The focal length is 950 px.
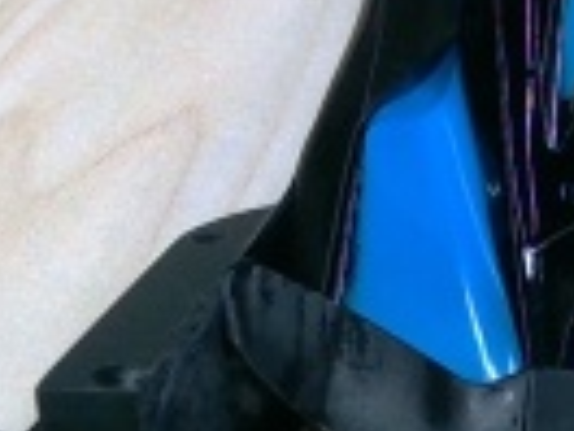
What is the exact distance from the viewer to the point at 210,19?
0.460 ft

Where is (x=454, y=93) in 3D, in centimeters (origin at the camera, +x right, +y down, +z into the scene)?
(1.5, -1.1, 8.1)

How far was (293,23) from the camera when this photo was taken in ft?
0.447

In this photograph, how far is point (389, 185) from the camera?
80 millimetres

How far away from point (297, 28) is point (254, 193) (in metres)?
0.026

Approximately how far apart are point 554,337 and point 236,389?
0.027m

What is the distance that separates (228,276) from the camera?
81 mm

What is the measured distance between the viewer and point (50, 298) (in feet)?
0.416

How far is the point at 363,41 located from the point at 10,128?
0.068 meters

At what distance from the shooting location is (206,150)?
13.1cm

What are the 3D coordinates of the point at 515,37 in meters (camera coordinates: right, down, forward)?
(0.020, -0.016, 0.081)

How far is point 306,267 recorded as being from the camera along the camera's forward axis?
8.3 cm

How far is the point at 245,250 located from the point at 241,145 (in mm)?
47

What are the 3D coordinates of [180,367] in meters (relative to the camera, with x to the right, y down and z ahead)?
(-0.007, 0.011, 0.072)

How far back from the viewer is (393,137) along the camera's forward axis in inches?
3.21

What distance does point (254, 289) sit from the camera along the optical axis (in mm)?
79

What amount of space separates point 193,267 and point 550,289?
0.099 feet
